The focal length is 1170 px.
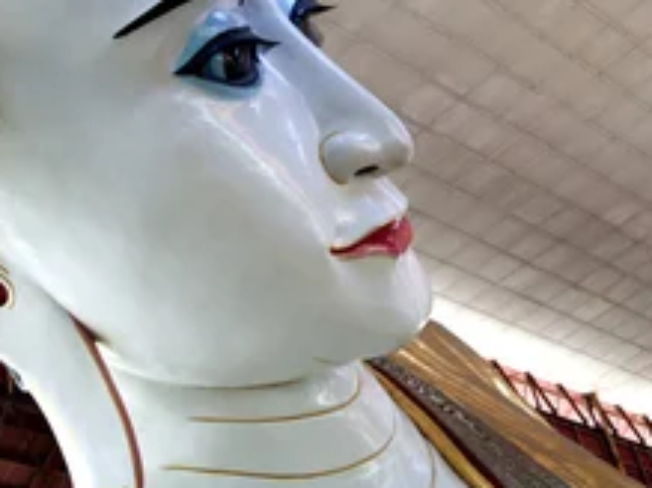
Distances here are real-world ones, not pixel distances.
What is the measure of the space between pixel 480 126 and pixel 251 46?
811 cm

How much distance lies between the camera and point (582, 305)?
11.7 metres

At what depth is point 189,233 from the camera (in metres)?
1.34

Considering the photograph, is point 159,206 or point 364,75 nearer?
point 159,206

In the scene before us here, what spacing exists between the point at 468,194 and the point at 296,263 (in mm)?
8701

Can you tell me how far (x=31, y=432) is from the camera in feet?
29.4

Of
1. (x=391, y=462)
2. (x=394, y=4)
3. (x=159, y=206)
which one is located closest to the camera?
(x=159, y=206)

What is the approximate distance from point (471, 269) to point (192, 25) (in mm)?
9599

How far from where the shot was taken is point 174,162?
1.32m

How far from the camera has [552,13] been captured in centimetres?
864

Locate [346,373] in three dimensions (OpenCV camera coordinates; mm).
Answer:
(26, 175, 1595)

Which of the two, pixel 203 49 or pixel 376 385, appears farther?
pixel 376 385

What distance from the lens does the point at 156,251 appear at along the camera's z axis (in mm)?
1353

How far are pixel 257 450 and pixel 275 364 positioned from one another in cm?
12

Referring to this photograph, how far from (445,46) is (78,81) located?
7.45m

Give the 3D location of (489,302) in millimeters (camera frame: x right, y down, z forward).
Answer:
(1537, 552, 11360)

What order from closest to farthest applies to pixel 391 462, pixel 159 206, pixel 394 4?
pixel 159 206 → pixel 391 462 → pixel 394 4

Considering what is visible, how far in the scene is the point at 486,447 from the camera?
183cm

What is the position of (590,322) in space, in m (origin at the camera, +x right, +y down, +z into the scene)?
(2.62, 0.79, 12.02)

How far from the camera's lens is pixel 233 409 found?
1.49 meters

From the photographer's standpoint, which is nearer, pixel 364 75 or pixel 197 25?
pixel 197 25

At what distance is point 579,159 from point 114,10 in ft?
29.3

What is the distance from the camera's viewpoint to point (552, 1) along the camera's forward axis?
28.1ft
